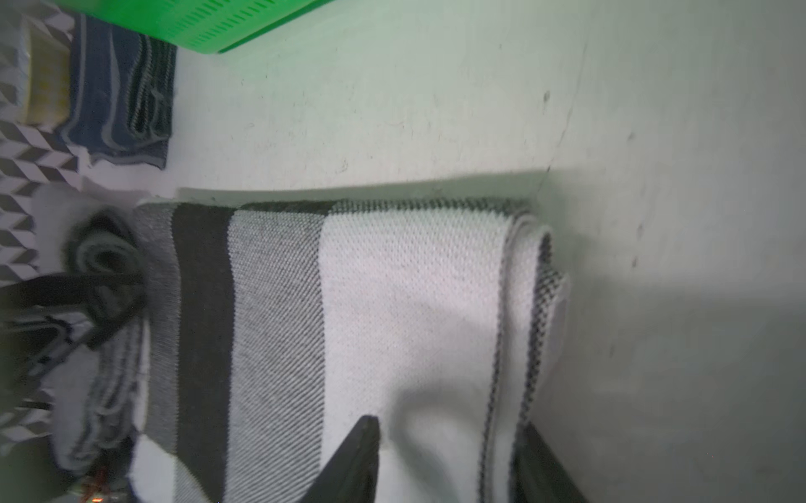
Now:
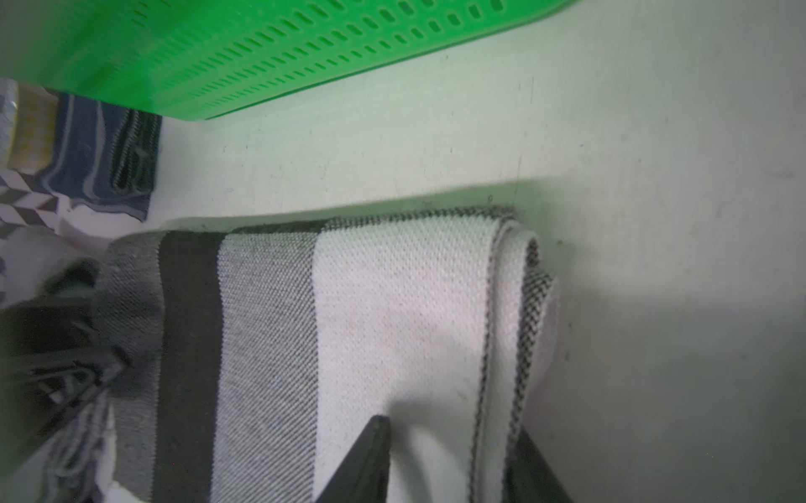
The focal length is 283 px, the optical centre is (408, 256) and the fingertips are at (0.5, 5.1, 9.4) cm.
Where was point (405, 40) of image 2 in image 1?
out of view
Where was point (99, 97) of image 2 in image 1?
[110, 19]
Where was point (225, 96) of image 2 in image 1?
[236, 14]
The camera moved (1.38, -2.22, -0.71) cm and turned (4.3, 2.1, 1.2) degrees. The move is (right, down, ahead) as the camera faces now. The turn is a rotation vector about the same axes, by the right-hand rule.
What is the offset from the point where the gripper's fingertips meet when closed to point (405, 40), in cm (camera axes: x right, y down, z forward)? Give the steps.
Match in image 1: out of view, so can't triangulate
Estimated depth ≈ 11.1 cm
Right of the camera ≈ -0.2 cm
Down from the camera ≈ -8.0 cm
From the fingertips = (right, down, depth) − fingertips = (-0.2, -8.0, 11.1) − (0.5, 5.1, 9.4) = (-0.7, -13.1, 1.7) cm
Would the fingertips close on that exact spot? no
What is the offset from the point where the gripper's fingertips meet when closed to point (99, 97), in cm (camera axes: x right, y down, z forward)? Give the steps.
Match in image 1: (110, 19)
Lens distortion: small, but non-square pixels can throw off triangulation
Estimated depth ≈ 17.6 cm
Right of the camera ≈ -19.3 cm
Down from the camera ≈ -9.3 cm
From the fingertips = (right, down, depth) − fingertips = (-19.3, -9.3, 17.6) − (0.5, 5.1, 9.4) = (-19.8, -14.4, 8.2) cm
Would the fingertips close on that exact spot? no
